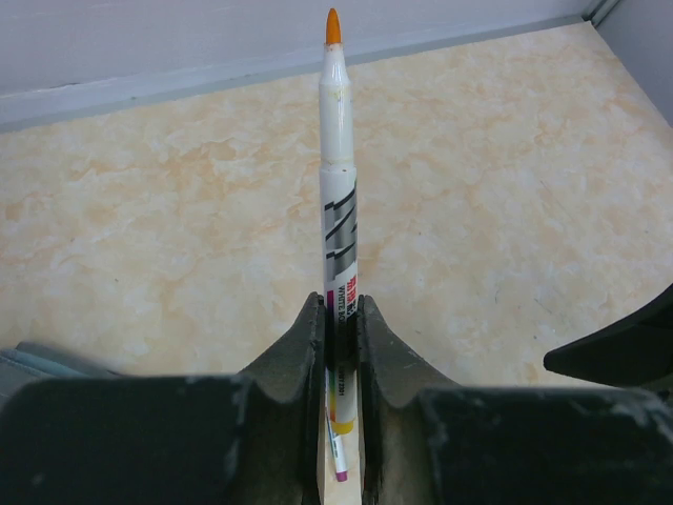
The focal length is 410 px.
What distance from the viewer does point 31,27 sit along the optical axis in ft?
1.20

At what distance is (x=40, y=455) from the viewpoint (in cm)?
3.1

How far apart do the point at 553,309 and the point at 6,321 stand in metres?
0.53

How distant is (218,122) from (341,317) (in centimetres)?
40.0

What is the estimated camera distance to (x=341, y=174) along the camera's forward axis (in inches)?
4.15

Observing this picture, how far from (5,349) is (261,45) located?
0.40 m

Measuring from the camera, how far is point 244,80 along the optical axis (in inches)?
19.24

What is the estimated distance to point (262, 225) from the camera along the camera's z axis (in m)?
0.42

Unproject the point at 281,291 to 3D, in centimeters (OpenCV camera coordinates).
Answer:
(-5.9, 3.8, 40.3)

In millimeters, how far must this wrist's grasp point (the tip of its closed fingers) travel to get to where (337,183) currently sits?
57

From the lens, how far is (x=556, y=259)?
48.1 centimetres

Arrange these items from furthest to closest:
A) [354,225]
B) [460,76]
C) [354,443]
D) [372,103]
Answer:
[460,76], [372,103], [354,443], [354,225]

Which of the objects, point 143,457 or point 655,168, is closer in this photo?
point 143,457

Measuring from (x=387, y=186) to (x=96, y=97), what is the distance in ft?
1.09

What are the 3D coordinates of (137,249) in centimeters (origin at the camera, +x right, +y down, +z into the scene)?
(-19.6, -0.3, 39.0)

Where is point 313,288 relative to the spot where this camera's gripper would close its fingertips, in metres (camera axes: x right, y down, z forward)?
(-0.029, 0.016, 0.262)

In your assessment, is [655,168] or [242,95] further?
[655,168]

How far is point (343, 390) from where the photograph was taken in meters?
0.14

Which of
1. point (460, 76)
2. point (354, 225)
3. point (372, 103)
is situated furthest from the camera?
point (460, 76)

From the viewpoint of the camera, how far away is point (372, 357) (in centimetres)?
9.2

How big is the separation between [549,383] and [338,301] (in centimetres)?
38.9

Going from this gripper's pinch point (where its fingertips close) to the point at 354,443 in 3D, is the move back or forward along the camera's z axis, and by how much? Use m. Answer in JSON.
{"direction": "forward", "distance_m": 0.216}

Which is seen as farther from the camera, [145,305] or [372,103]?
[372,103]

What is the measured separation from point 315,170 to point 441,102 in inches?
8.09

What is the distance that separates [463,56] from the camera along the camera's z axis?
579mm

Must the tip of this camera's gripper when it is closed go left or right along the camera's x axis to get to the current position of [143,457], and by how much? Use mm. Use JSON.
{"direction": "left", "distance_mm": 16}

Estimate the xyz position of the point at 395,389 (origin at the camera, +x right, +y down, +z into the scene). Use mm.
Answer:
(10, 24, 72)
